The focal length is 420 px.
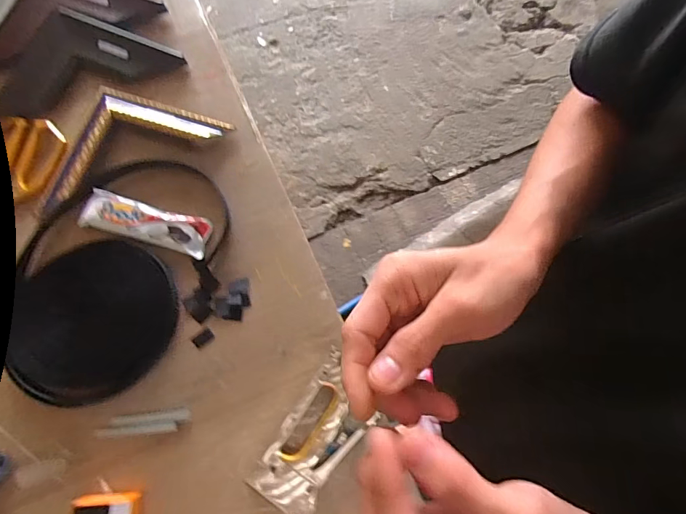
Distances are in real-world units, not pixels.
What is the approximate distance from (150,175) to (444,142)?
117.6 centimetres

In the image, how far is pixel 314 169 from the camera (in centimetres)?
147.9

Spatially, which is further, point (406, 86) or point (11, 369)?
point (406, 86)

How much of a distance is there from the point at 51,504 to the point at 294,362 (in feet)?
1.01

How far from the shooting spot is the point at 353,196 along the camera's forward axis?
4.797 ft

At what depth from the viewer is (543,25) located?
1683mm

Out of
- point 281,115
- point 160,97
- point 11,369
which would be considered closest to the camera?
point 11,369

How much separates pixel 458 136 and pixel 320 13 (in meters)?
0.75

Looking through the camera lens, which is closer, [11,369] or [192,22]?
[11,369]

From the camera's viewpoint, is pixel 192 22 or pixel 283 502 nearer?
pixel 283 502

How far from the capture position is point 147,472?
47.9 cm

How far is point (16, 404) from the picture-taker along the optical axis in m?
0.48

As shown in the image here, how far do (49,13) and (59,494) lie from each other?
0.65 m

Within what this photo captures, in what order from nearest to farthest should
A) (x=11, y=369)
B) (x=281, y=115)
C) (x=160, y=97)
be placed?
(x=11, y=369) → (x=160, y=97) → (x=281, y=115)

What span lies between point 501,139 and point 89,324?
144.1cm

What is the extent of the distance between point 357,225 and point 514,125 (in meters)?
0.70

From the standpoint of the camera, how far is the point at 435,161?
1487 millimetres

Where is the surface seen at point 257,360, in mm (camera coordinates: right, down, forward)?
(-105, 128, 513)

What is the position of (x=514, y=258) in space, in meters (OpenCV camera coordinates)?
(0.089, 0.001, 0.216)

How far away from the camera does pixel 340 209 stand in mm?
1444

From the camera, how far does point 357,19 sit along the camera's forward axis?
165.0 cm

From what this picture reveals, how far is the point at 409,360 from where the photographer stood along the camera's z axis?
19.1cm

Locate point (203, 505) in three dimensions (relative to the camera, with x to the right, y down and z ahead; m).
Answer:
(-0.161, 0.286, 0.478)
